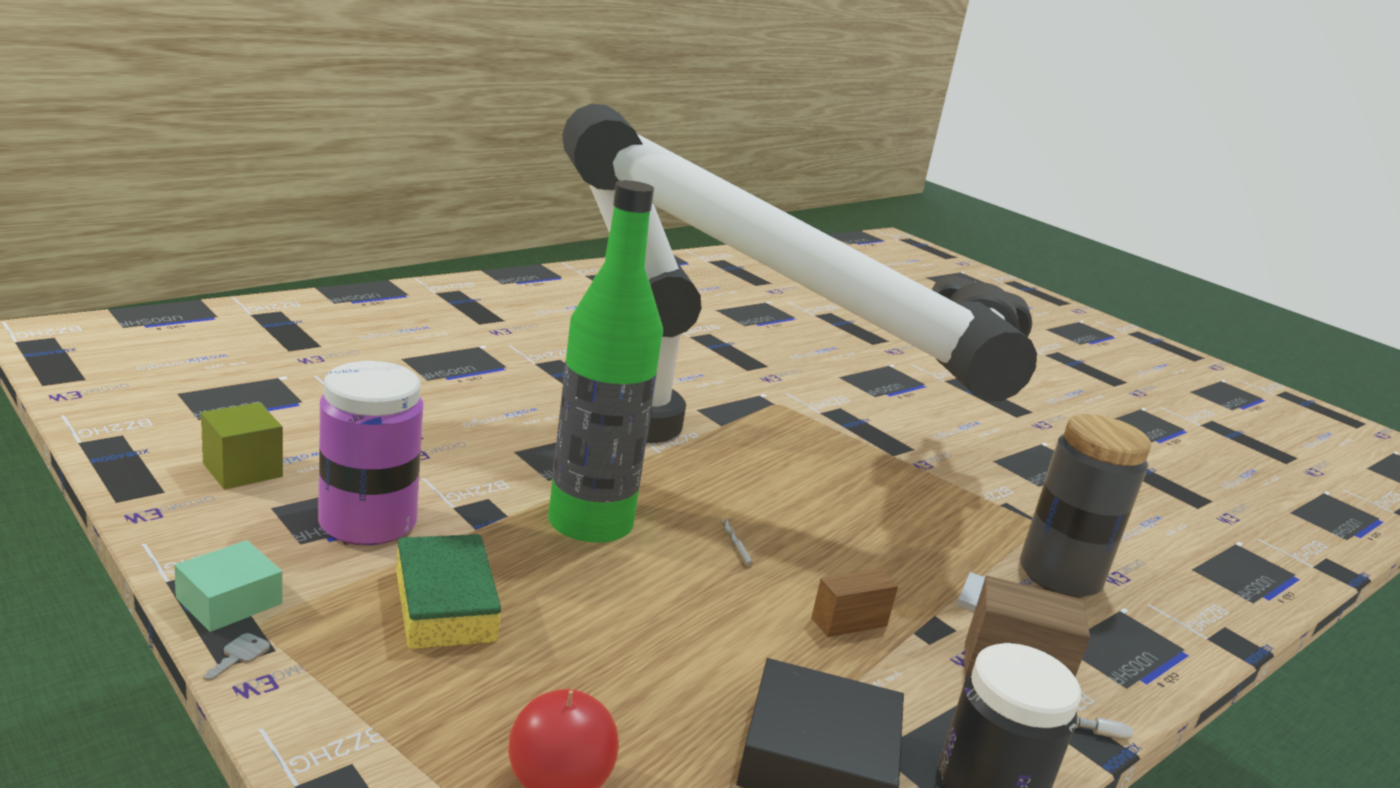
[request] Which is closer to where the photo was taken from, the spot at [364, 253] or the plug seen at [1107, 727]? Format: JSON
[reply] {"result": "plug seen at [1107, 727]"}
[request] Distance of the spot at [583, 517] from the lens in centimetres? Format: JSON
[reply] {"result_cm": 92.1}
[request] Tell me the distance between the spot at [364, 253] and the plug seen at [1107, 727]. Measure in centimetres. Format: JSON
[reply] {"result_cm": 298.9}
